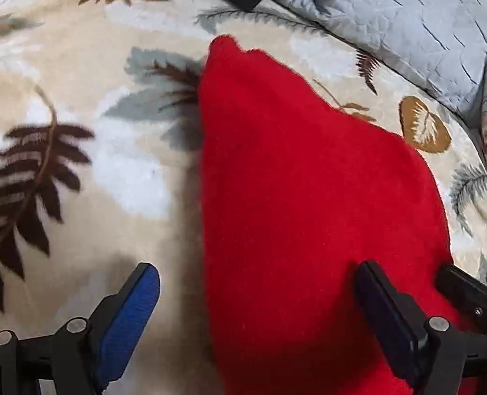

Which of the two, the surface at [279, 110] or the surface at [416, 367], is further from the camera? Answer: the surface at [279, 110]
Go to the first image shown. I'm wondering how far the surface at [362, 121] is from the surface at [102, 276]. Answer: 20.6cm
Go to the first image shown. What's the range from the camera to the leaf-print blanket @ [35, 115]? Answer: 14.1cm
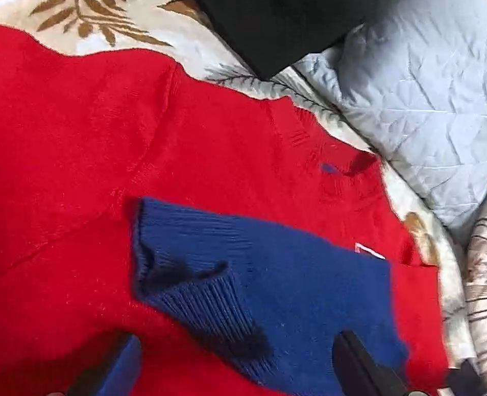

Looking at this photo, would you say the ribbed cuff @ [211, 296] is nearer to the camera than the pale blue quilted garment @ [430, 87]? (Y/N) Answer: Y
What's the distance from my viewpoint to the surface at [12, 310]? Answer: 8.3cm
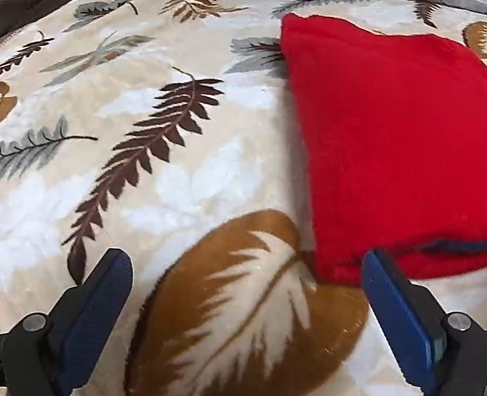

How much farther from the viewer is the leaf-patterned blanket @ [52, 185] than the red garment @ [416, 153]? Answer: 6.8cm
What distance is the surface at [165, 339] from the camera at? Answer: 16.8cm
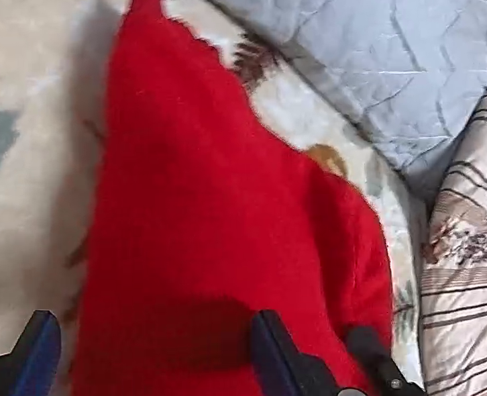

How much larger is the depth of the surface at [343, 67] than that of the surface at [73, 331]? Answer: 20.1cm
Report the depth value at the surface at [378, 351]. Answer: 19.6cm
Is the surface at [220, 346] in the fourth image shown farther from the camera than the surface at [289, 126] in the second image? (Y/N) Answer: N
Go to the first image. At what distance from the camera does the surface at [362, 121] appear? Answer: 20.8cm
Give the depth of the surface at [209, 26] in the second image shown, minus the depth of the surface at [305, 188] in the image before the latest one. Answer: 7.1cm
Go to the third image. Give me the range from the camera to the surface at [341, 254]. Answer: 14.7cm
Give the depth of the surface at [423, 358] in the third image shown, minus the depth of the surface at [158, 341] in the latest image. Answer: -5.5cm
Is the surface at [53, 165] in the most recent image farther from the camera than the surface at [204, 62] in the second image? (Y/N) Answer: N
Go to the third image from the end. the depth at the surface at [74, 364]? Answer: 8.8cm
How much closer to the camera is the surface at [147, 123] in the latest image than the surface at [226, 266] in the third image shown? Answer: 3.1cm
